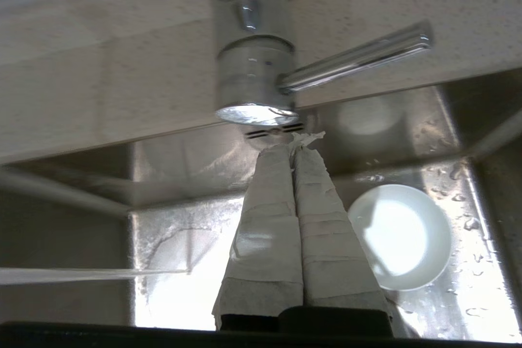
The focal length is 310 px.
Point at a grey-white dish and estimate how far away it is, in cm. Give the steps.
Pixel: (399, 237)
Endpoints: (383, 185), (428, 284)
Size in pixels = √((428 - 383)² + (284 - 185)²) = 109 px
True size ≈ 13.0 cm
Depth = focal length × true size / size in pixels = 310 × 13.0 / 109 = 37.0 cm
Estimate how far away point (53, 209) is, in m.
0.330
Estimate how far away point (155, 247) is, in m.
0.444
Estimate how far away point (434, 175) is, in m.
0.402
